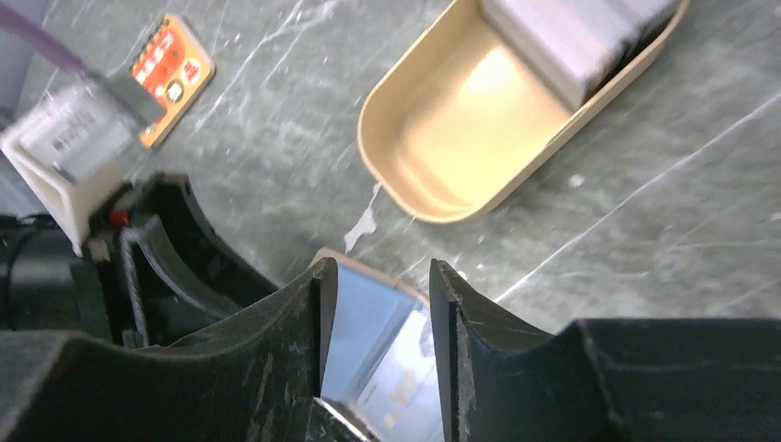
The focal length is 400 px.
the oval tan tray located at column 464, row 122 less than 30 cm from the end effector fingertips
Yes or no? Yes
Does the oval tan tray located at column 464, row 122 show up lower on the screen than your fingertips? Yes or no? No
